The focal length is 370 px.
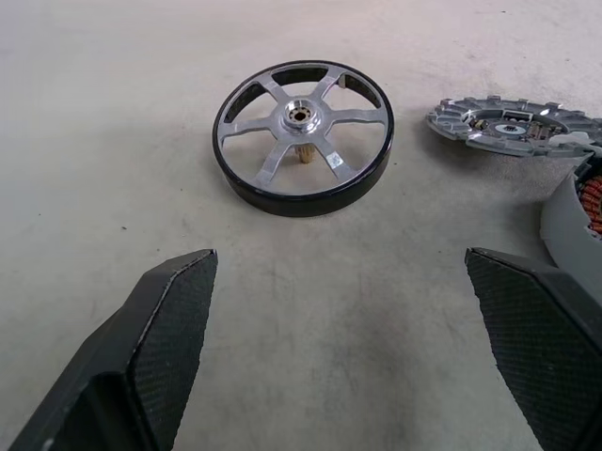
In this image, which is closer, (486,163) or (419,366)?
(419,366)

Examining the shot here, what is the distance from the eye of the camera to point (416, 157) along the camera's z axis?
0.17 m

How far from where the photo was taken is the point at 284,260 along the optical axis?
0.14m

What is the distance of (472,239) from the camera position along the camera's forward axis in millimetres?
147

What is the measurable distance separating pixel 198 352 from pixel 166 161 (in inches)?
4.59

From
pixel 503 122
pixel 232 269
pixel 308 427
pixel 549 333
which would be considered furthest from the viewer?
pixel 503 122

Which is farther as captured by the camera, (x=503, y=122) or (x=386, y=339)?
(x=503, y=122)

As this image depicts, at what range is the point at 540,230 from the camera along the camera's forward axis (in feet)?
0.46

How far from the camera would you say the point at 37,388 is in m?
0.11

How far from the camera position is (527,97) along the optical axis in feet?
0.65

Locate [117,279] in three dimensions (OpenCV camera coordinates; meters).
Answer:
(-0.069, 0.018, 0.135)

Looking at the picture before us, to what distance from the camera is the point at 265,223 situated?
15.3 centimetres

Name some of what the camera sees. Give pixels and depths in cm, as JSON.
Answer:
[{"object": "rotor", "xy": [302, 137], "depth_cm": 14.7}]

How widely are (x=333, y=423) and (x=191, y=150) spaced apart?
13.6 centimetres

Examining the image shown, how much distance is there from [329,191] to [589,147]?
10.2 centimetres

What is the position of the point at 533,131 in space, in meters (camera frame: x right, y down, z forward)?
(0.106, -0.046, 0.166)

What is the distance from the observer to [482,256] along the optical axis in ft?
0.30

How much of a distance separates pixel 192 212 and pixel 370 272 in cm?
7.8
